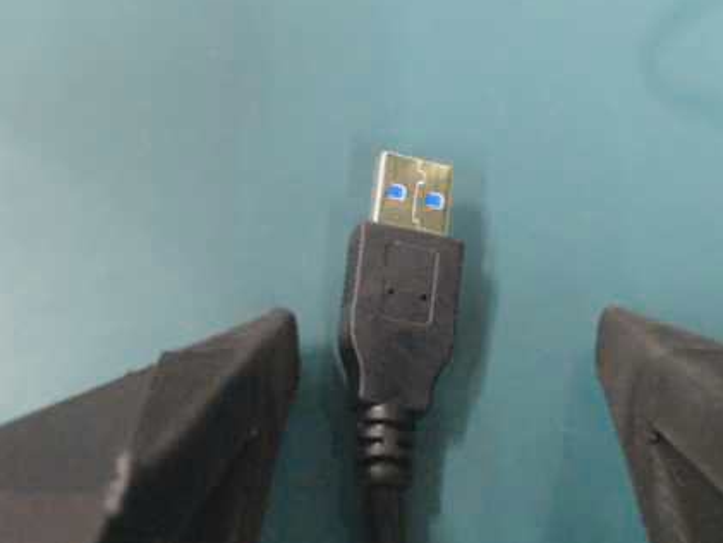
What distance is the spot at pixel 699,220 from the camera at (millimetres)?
approximately 152 millimetres
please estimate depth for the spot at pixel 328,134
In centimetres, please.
approximately 15.8 centimetres
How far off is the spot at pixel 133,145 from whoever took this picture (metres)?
approximately 0.157 metres
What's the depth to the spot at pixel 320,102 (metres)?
approximately 0.160 metres
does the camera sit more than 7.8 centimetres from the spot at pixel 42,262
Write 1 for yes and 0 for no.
1
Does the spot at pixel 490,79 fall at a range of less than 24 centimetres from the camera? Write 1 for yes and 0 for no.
1
